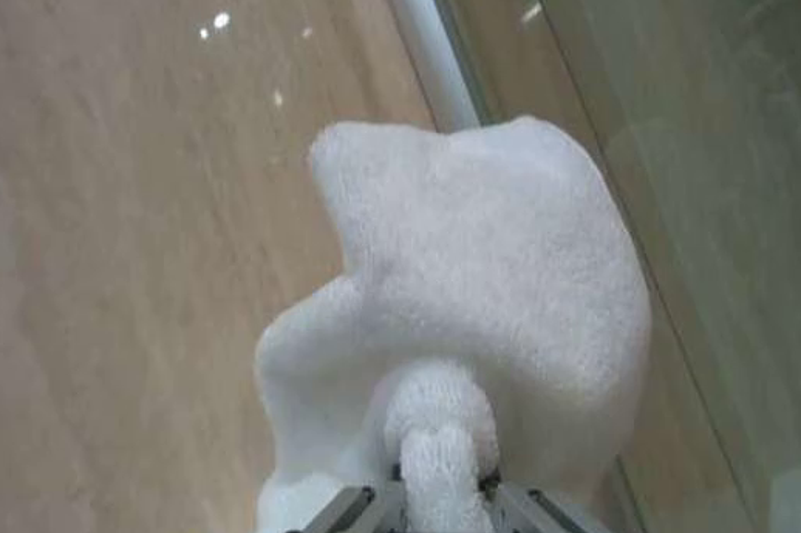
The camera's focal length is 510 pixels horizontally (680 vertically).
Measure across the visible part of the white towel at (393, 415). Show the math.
Actual size ≈ 15.0 cm
Edges: (257, 369), (595, 484)
Apparent size = sqrt((595 - 257)^2 + (484 - 369)^2) = 357 px
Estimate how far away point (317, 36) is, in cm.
40.0
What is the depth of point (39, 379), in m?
0.20
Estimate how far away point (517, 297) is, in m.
0.20
